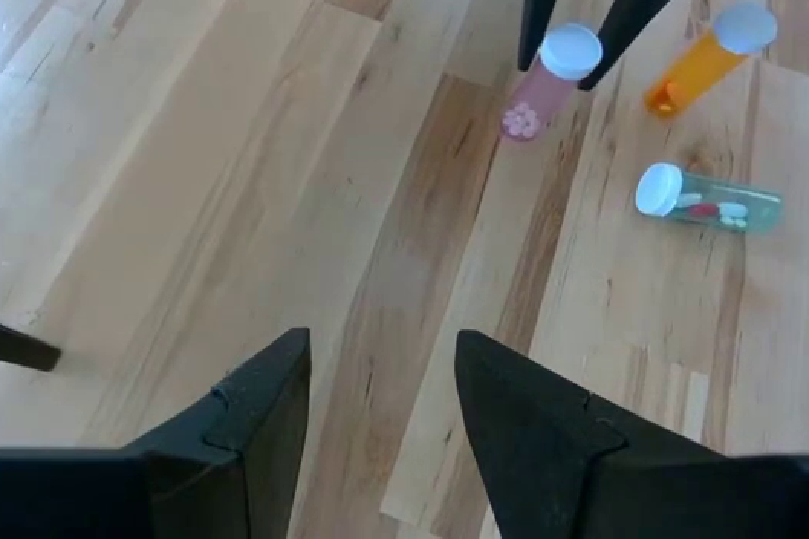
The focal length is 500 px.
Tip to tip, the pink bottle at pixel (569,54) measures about 0.067 m.
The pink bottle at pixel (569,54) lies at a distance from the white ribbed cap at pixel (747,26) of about 0.086 m.
